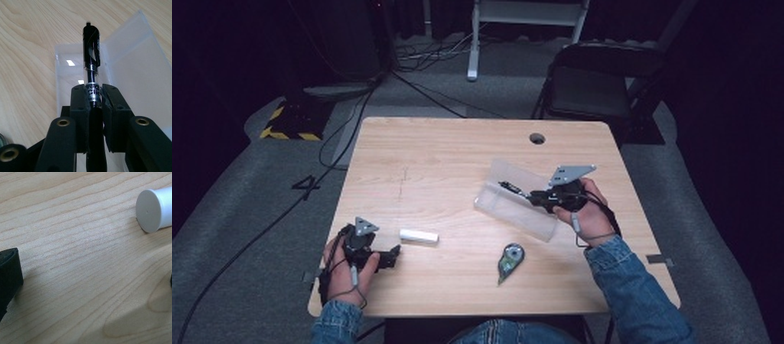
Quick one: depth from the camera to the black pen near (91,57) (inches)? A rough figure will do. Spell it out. four inches
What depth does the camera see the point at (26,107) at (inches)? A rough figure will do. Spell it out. eight inches
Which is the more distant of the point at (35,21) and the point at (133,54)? the point at (35,21)
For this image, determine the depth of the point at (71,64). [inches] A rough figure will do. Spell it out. nine inches
